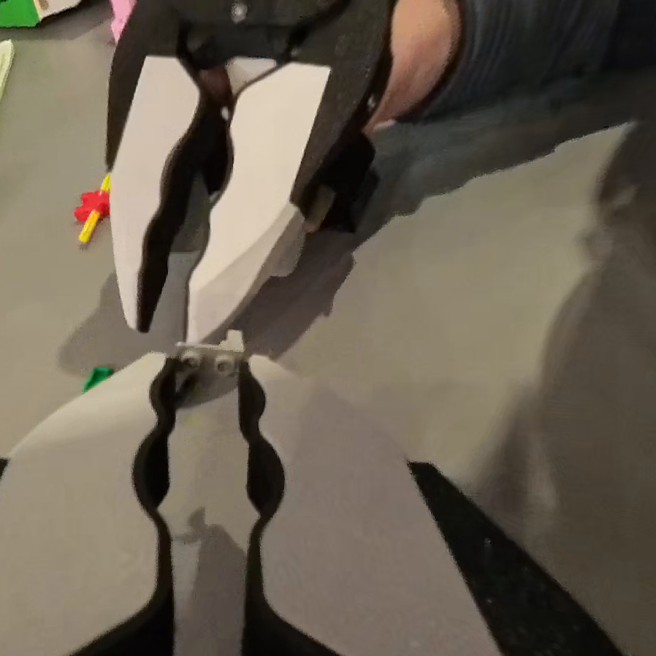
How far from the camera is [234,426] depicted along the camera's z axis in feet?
0.658

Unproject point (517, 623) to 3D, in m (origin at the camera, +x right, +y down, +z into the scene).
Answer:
(0.022, 0.036, 0.072)

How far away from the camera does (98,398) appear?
0.103 metres

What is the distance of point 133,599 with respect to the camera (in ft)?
0.212

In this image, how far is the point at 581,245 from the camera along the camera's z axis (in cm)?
25.8

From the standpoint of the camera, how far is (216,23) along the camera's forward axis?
0.198 m

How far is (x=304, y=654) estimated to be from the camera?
65 millimetres

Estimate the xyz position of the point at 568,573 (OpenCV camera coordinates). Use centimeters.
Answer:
(6.1, 6.6, 16.5)

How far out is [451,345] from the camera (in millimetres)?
224

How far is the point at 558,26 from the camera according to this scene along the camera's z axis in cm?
29.7

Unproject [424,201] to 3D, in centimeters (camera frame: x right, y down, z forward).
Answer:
(3.7, -5.3, 28.5)

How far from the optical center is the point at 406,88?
10.18 inches
